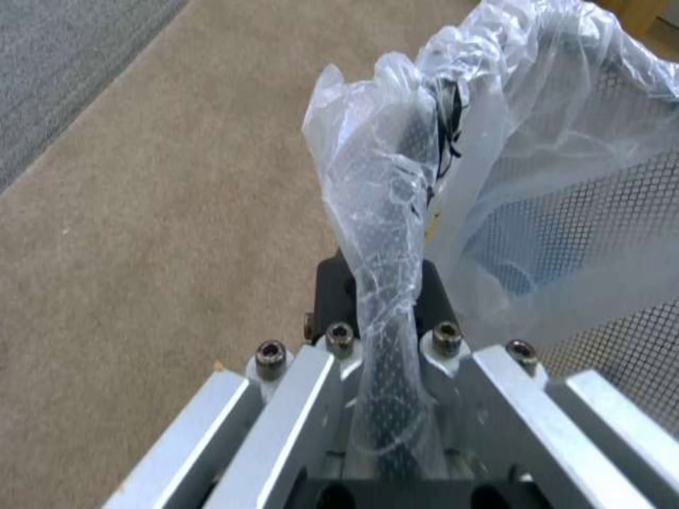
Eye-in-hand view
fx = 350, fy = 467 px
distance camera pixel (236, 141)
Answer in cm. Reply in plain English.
From the lens, pixel (236, 141) is about 58 centimetres away.
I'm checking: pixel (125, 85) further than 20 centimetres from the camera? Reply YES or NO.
YES
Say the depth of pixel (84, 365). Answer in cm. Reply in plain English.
The camera sees pixel (84, 365) at a depth of 38 centimetres.
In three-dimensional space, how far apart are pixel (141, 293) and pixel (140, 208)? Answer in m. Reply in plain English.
The straight-line distance between pixel (141, 293) and pixel (140, 208) is 0.10 metres.
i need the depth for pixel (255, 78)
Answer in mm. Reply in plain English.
The range from the camera to pixel (255, 78) is 669 millimetres.
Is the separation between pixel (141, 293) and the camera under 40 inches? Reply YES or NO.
YES
